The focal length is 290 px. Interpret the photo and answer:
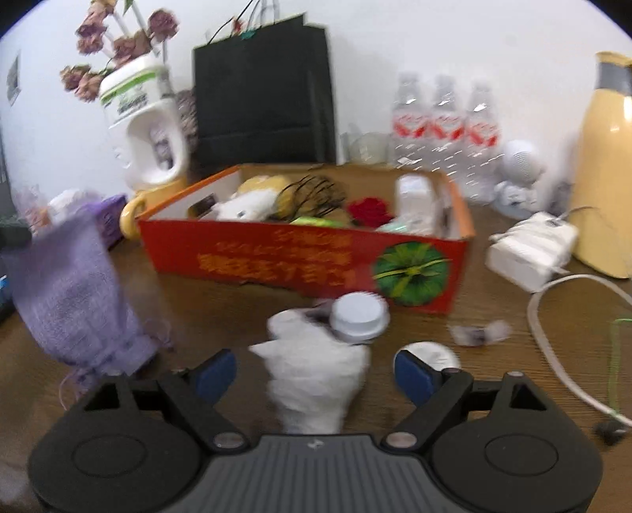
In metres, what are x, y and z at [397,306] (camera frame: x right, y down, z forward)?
(0.065, 0.018, 0.232)

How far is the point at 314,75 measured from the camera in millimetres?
376

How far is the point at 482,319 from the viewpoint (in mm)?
216

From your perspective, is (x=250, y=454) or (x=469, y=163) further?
(x=469, y=163)

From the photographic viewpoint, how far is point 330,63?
1.387 feet

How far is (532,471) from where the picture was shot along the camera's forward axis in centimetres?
3.7

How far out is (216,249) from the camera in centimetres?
25.8

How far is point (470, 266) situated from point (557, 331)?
121mm

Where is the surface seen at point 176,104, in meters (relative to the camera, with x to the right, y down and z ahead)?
(-0.212, -0.272, 0.347)

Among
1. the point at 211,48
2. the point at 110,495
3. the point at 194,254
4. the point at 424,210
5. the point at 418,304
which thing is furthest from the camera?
the point at 211,48

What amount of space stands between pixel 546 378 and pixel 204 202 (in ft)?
1.44

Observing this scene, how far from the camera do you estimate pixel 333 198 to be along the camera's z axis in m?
0.39

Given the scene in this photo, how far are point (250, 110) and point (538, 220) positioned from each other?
18.66 inches

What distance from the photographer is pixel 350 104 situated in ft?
1.54

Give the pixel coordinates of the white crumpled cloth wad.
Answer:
[316,379]

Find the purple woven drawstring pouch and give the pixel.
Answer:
(75, 292)

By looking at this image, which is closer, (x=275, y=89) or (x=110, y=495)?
(x=110, y=495)

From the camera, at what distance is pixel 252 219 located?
1.150ft

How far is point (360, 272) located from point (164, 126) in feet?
1.19
